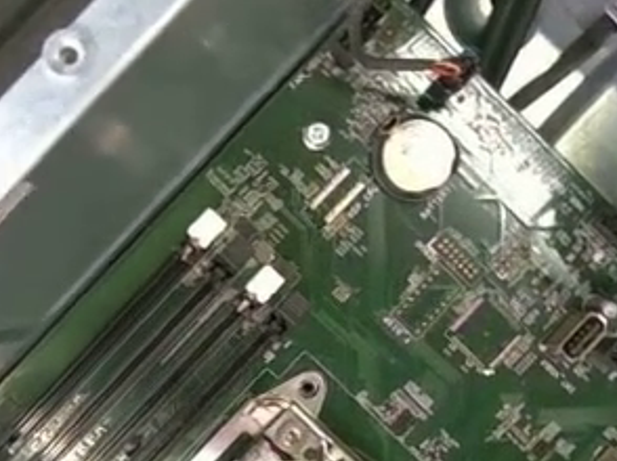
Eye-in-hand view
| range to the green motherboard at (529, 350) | 239 millimetres |
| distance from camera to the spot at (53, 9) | 84 millimetres |
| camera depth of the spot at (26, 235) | 145 millimetres |
